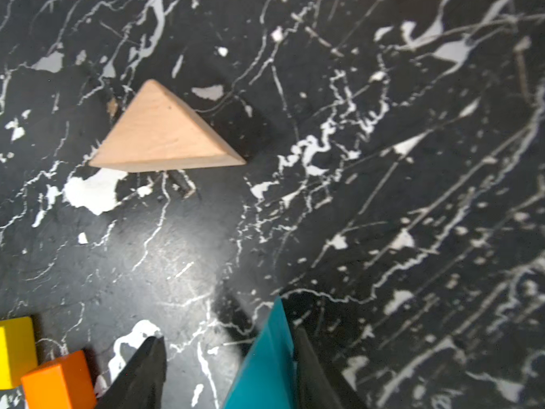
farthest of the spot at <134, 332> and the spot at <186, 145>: spot at <134, 332>
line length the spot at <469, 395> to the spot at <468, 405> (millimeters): 3
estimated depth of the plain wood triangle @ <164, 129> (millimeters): 91
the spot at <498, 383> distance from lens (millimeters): 106
